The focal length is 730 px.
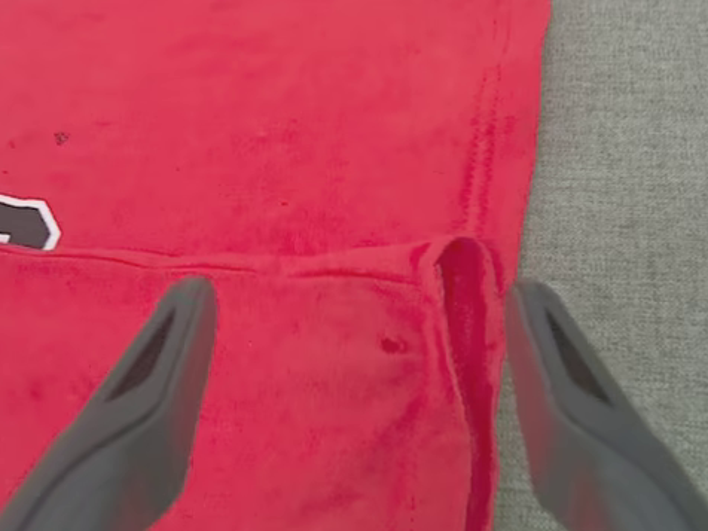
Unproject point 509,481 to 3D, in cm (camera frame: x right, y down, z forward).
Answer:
(3.7, 5.1, 18.2)

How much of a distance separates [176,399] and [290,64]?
0.597ft

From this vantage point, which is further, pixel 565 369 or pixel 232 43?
pixel 232 43

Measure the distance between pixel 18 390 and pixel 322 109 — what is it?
0.409 feet

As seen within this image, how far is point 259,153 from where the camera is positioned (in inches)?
9.26

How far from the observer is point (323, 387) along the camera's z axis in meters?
0.20

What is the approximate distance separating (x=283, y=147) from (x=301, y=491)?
0.346ft

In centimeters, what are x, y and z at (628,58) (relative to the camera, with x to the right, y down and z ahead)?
(8.9, -6.6, 22.9)

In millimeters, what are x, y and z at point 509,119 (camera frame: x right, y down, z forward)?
(48, -44, 219)

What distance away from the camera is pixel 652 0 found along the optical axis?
23.9 cm

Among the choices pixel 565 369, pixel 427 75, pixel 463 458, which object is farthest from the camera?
pixel 427 75

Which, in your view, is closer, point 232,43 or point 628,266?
point 628,266

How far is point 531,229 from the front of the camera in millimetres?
207

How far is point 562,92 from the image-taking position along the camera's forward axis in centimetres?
22.7

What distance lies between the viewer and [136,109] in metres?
0.26

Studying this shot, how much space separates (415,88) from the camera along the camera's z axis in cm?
23.4

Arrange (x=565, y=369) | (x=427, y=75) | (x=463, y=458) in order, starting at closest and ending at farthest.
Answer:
(x=565, y=369)
(x=463, y=458)
(x=427, y=75)

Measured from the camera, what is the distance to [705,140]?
0.688 ft

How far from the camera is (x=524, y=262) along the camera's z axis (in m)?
0.20

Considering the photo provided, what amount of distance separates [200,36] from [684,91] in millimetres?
170

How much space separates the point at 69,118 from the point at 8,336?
3.28 inches

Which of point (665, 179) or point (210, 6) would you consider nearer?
point (665, 179)

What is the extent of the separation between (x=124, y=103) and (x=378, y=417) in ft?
0.49
